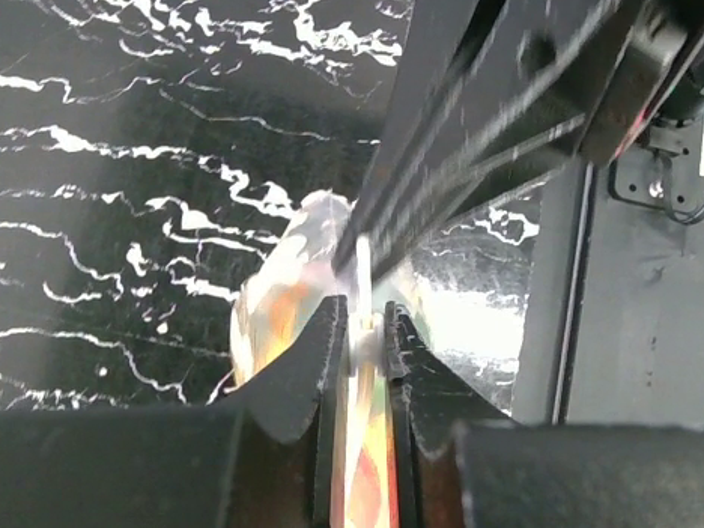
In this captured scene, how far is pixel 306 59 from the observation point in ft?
1.479

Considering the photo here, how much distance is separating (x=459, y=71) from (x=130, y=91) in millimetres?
370

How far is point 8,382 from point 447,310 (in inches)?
12.13

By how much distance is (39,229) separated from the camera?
42.2 cm

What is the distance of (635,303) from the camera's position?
439 millimetres

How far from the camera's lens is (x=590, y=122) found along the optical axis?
0.158 m

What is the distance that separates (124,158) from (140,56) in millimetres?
81

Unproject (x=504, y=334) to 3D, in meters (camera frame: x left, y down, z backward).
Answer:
(-0.113, 0.052, -0.433)

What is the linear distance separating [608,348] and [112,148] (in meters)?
0.397

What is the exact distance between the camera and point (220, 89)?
44.4cm

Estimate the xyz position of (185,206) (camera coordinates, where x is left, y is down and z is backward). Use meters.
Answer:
(0.121, -0.042, -0.431)

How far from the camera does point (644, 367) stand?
1.421 feet

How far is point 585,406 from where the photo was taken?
428mm

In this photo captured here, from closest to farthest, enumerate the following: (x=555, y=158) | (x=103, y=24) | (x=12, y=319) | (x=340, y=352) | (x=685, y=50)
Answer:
1. (x=340, y=352)
2. (x=685, y=50)
3. (x=555, y=158)
4. (x=12, y=319)
5. (x=103, y=24)

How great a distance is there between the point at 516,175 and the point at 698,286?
35.5 cm

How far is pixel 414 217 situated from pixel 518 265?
31.0 centimetres

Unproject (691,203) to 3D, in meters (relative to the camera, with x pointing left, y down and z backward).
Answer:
(-0.266, -0.047, -0.445)

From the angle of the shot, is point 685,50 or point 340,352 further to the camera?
point 685,50

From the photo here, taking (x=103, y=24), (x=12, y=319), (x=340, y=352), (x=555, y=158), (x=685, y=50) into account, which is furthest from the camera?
(x=103, y=24)

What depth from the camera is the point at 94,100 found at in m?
0.437

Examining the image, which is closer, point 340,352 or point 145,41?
point 340,352

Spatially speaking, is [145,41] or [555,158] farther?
[145,41]

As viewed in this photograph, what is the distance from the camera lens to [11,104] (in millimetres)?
433
